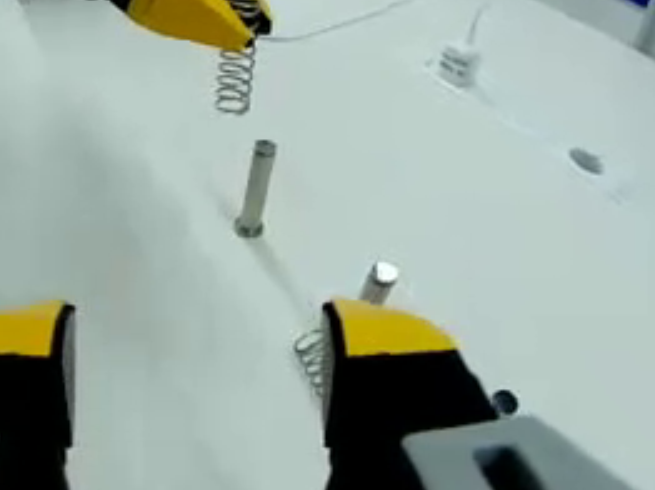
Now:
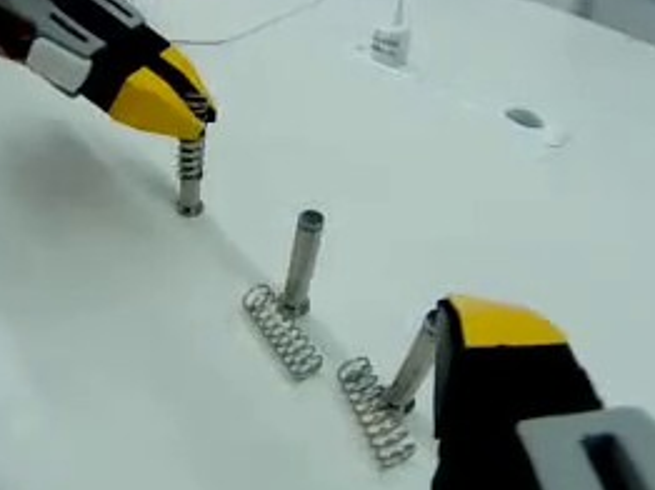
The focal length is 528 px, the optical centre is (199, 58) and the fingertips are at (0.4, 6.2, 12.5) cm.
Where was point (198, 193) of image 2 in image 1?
[260, 215]
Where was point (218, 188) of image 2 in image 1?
[277, 211]
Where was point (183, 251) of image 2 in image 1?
[238, 273]
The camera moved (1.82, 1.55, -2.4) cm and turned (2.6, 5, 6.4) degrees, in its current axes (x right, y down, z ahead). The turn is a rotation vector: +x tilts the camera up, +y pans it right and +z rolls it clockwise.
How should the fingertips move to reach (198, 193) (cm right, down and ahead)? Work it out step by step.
In image 1: (260, 215)
Lens distortion: small
Corrected for the turn = (260, 215) rotated by (-2.6, -5, -6.4) degrees = (233, 235)
Disparity in y = 235 − 193 = 42 px
Pixels from centre = 235 − 58 = 177 px
Depth = (focal length × move down − pixels from centre × move ahead) / disparity = (528 × 1.55 − 177 × (-2.4)) / 42 = (818.4 − (-424.8)) / 42 = 1243.2 / 42 = 29.6 cm
Right of the camera ≈ 0.0 cm
Down from the camera ≈ 7.7 cm
From the fingertips = (right, down, depth) − fingertips = (0.0, 7.7, 29.6) − (0.4, 6.2, 12.5) = (-0.4, 1.5, 17.1) cm
Between the fingers? no
